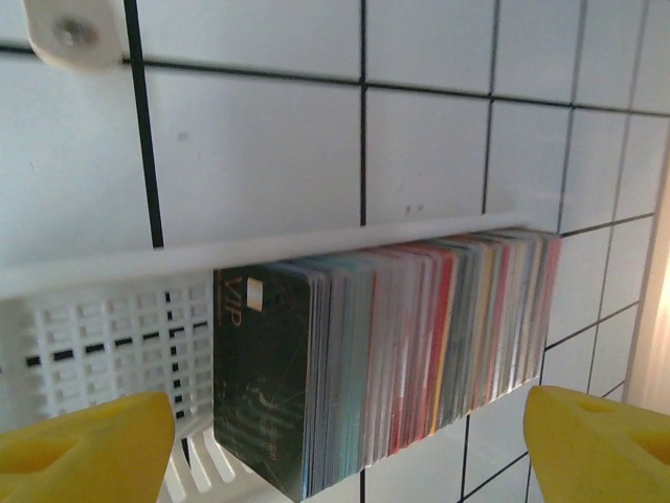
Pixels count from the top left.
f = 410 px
Under 30 cm from the camera, the white tray at (106, 324)?
yes
Under 3.5 cm from the camera, the point at (156, 397)?
no
Under 32 cm from the camera, the credit cards at (388, 357)?
yes
Under 30 cm from the camera, the point at (260, 248)?
yes
Under 6 cm from the camera, the point at (52, 88)?
no
Under 4 cm from the camera, the point at (86, 437)?
no
